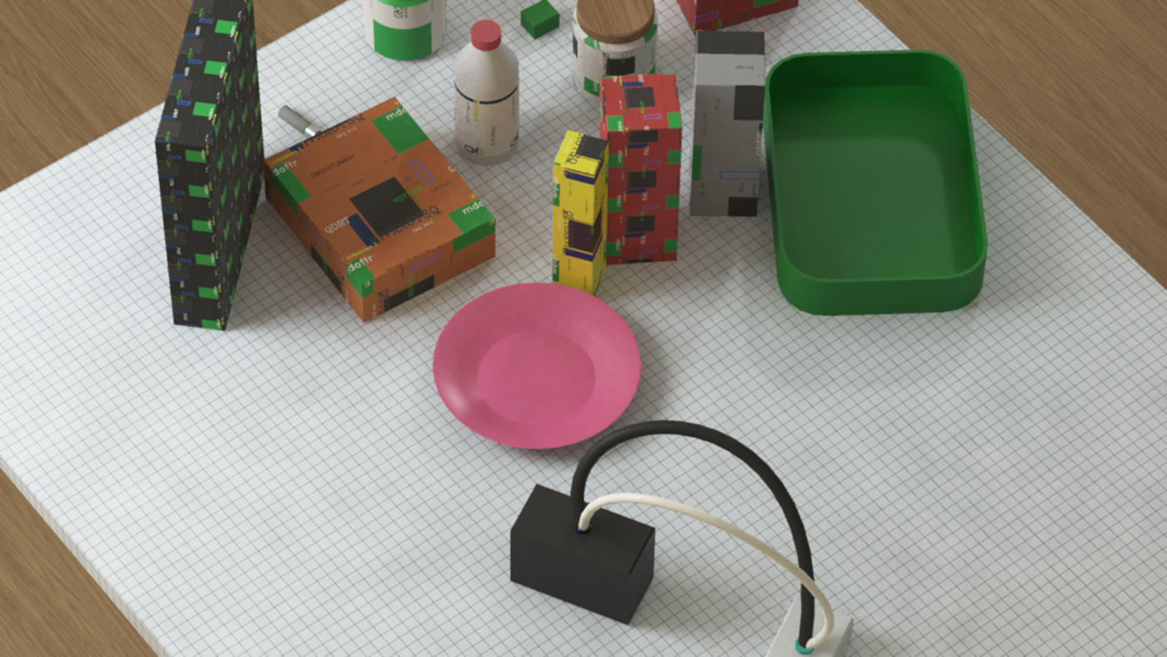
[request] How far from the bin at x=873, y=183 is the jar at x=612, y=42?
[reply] Approx. 0.30 m
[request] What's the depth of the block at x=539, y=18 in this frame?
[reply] Approx. 4.51 m
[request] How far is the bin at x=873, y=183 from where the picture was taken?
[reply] Approx. 4.40 m
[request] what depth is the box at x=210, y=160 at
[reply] Approx. 4.08 m
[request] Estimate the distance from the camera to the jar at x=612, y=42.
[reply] Approx. 4.38 m
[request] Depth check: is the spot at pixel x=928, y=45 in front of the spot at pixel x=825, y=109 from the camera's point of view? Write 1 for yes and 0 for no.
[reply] 0
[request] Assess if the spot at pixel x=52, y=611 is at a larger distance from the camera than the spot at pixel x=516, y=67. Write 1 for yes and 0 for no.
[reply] 1
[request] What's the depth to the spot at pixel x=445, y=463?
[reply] Approx. 4.19 m
